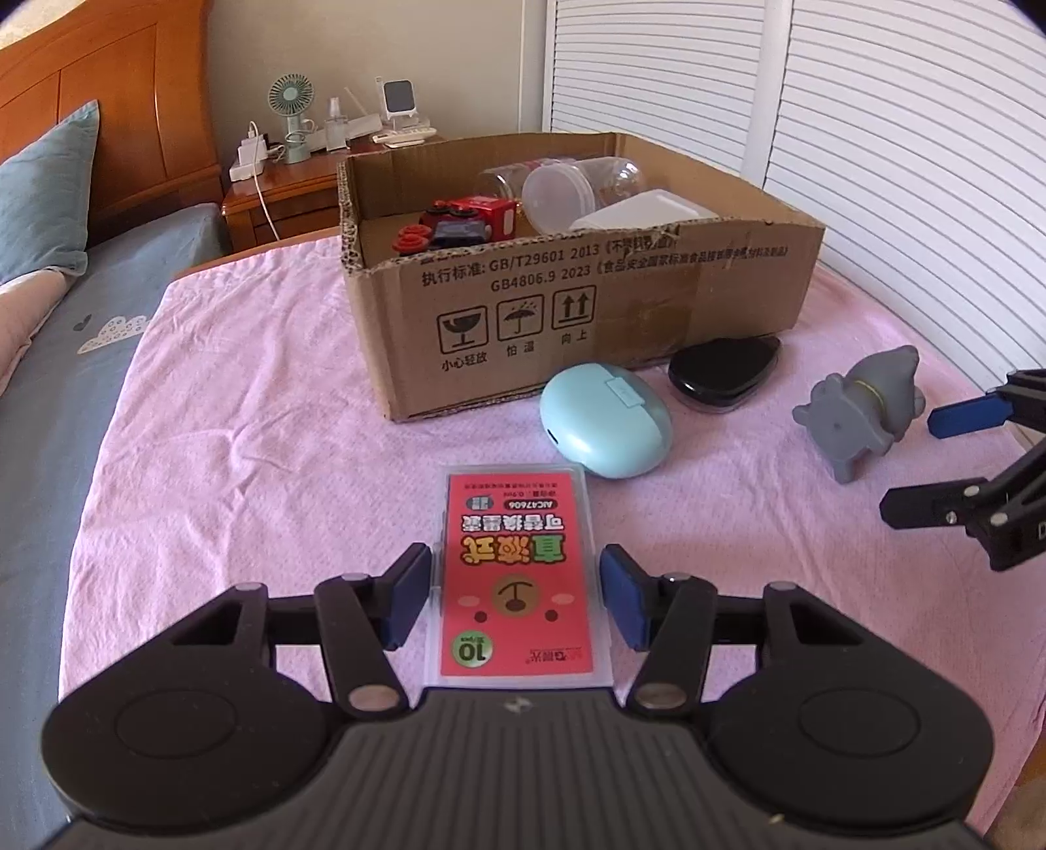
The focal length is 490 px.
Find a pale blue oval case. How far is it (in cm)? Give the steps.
Location: (605, 417)
Endpoints: (545, 387), (667, 451)
Span in the image = √((667 − 545)² + (451 − 387)²) = 138 px
Physical span ≈ 5.7 cm
Distance = focal length × physical span ÷ span in the image = 490 × 5.7 ÷ 138 = 20.2 cm
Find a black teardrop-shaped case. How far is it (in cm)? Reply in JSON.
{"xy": [713, 376], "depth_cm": 22.3}
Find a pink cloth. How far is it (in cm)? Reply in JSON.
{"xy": [248, 450], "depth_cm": 20.0}
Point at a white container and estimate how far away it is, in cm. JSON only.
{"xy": [561, 193], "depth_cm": 29.0}
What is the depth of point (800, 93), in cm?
44.3
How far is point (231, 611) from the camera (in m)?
0.080
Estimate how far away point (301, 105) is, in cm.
77.2
